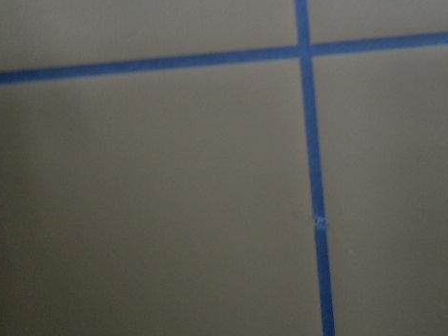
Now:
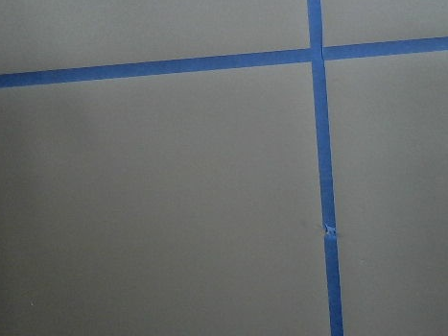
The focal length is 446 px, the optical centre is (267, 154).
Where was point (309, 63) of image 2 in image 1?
[297, 60]
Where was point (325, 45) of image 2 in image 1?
[312, 42]
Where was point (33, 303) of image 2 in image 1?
[31, 296]
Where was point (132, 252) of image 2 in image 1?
[128, 244]
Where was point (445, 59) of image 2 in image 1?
[429, 54]
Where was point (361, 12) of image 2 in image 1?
[347, 9]
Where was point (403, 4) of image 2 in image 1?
[387, 1]
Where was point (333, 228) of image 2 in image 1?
[323, 218]
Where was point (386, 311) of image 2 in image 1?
[375, 300]
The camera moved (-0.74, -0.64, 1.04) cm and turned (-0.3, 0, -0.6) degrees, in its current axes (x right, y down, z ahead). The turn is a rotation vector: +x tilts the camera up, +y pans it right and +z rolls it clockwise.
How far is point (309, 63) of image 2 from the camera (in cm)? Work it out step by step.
In image 1: (297, 60)
Lens distortion: small
Corrected for the turn = (297, 60) rotated by (0.3, 0, 0.6) degrees = (298, 58)
Disparity in x = 298 - 309 = -11 px
Pixels from centre = 298 - 267 = 31 px
Depth = (focal length * move right - pixels from centre * move ahead) / disparity = (446 * (-0.74) - 31 * 1.04) / (-11) = (-330.04 - 32.24) / (-11) = -362.28 / (-11) = 32.9 cm
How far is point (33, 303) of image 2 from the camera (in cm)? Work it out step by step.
In image 1: (31, 296)
Lens distortion: small
Corrected for the turn = (31, 296) rotated by (0.3, 0, 0.6) degrees = (30, 291)
Disparity in y = 291 - 303 = -12 px
Pixels from centre = 291 - 154 = 137 px
Depth = (focal length * move down - pixels from centre * move ahead) / disparity = (446 * (-0.64) - 137 * 1.04) / (-12) = (-285.44 - 142.48) / (-12) = -427.92 / (-12) = 35.7 cm
